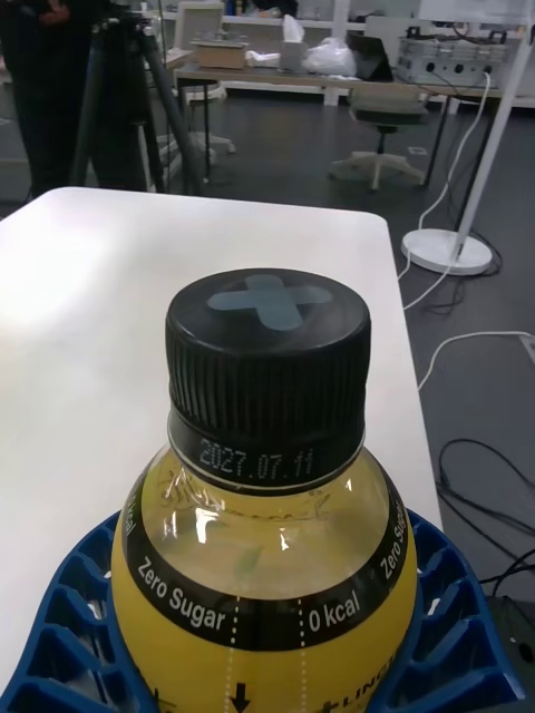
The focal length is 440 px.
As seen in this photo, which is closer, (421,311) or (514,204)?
(421,311)

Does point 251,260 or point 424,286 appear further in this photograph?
point 424,286

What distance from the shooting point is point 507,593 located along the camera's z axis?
3.186 feet

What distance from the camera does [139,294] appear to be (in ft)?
1.719

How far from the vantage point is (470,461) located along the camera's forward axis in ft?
4.151

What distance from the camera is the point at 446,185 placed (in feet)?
9.861

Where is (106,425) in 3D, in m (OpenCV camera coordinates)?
(-0.133, 0.055, 0.365)

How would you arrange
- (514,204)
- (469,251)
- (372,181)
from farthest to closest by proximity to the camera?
(372,181)
(514,204)
(469,251)

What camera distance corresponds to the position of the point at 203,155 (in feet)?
10.626

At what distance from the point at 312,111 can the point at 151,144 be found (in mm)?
4275

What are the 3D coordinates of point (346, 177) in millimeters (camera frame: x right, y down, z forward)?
(591, -1335, 3216)

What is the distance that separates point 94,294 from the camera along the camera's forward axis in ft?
1.708

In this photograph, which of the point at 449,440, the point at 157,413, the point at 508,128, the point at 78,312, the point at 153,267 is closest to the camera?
the point at 157,413

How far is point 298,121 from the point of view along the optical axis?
15.077ft

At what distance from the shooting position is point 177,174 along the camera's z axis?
2656 millimetres

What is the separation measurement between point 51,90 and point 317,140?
2.748m

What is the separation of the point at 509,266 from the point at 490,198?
0.998m

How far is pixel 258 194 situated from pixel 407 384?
2.756m

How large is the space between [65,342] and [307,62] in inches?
94.24

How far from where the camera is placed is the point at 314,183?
3116 mm

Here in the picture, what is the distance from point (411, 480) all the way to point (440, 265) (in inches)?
79.09

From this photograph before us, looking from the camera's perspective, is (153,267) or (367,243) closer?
(153,267)

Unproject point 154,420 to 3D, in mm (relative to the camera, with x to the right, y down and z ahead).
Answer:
(-94, 52, 371)
